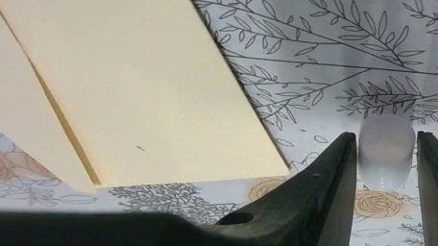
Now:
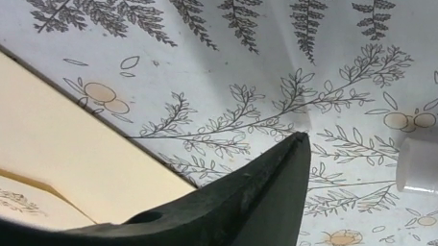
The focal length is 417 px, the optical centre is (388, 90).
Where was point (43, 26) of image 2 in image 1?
out of view
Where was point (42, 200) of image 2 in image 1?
out of view
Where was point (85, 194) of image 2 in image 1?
[29, 5]
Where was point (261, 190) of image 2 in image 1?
on the gripper
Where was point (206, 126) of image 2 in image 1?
out of view
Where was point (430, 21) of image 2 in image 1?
out of view
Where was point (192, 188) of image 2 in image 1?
[203, 31]
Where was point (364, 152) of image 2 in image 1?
out of view
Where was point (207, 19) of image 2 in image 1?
out of view
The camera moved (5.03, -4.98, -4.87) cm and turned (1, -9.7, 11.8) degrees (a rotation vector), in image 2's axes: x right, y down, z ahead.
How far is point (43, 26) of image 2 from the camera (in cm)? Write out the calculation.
Same point in image 1: out of view, so can't triangulate
Depth by eye ≈ 12.5 cm
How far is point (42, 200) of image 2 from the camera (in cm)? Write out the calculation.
Same point in image 1: out of view, so can't triangulate
Depth by eye ≈ 19.1 cm
